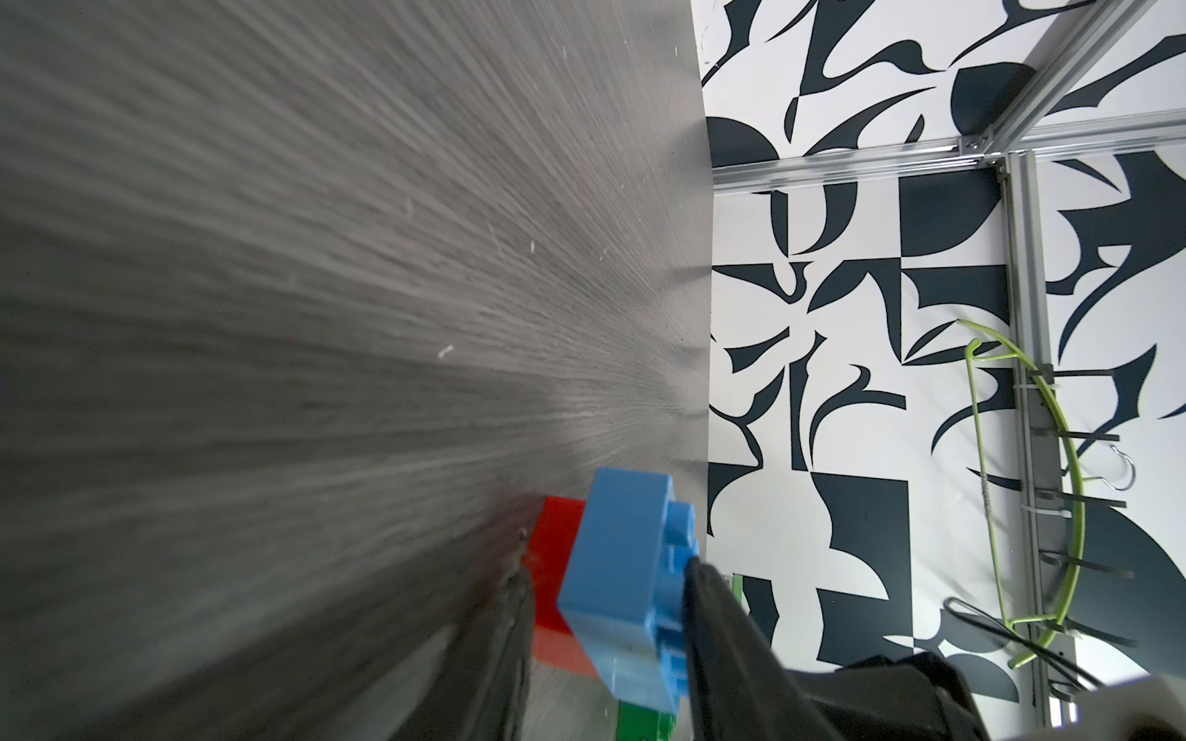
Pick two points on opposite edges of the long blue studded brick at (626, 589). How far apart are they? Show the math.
Actual size ≈ 2.4 cm
Endpoints: (563, 584), (683, 594)
Size in pixels = √((683 − 563)² + (594 − 584)²) = 120 px
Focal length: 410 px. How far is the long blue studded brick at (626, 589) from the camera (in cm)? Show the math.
Depth = focal length × actual size / size in pixels = 410 × 2.4 / 120 = 8.2 cm
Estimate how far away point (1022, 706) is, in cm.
53.7
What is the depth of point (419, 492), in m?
0.073
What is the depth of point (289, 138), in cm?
5.0
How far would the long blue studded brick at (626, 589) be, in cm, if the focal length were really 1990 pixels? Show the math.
Depth = focal length × actual size / size in pixels = 1990 × 2.4 / 120 = 39.8 cm
